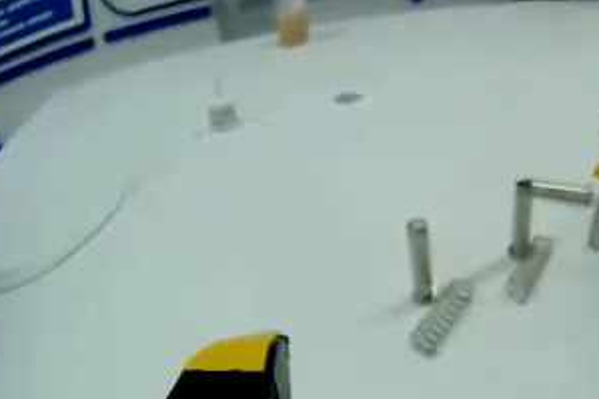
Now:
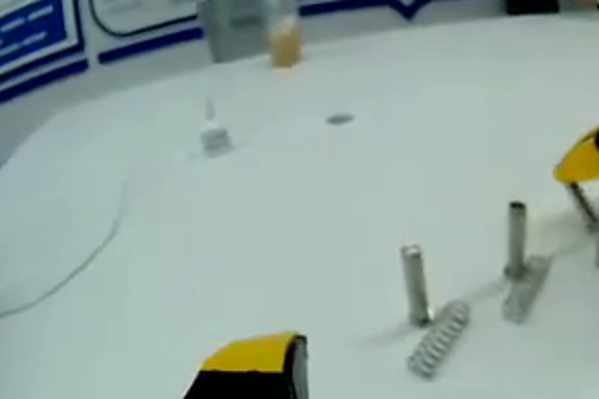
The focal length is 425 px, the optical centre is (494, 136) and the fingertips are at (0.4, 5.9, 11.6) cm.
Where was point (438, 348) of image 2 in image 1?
[441, 325]
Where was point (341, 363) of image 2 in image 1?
[343, 339]
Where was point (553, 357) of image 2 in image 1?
[557, 340]
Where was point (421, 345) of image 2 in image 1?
[424, 322]
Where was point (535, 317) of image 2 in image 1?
[539, 298]
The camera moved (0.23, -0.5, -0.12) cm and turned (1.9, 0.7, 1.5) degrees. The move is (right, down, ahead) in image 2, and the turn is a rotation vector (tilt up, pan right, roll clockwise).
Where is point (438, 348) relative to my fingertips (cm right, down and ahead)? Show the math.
Same point in image 1: (441, 325)
Lens distortion: too large to triangulate
Depth ≈ 22.4 cm
Right of the camera ≈ -3.3 cm
Down from the camera ≈ 12.3 cm
Offset = (right, down, depth) - fingertips = (-3.3, 12.3, 22.4) - (0.4, 5.9, 11.6) = (-3.7, 6.4, 10.8) cm
If I closed now, would that point be between the fingertips? no
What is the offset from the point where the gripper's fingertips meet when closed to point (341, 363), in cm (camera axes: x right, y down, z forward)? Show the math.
Same point in image 1: (343, 339)
Lens distortion: too large to triangulate
Depth ≈ 21.1 cm
Right of the camera ≈ -8.9 cm
Down from the camera ≈ 13.3 cm
Offset = (right, down, depth) - fingertips = (-8.9, 13.3, 21.1) - (0.4, 5.9, 11.6) = (-9.3, 7.4, 9.5) cm
If I closed now, would that point be between the fingertips? no
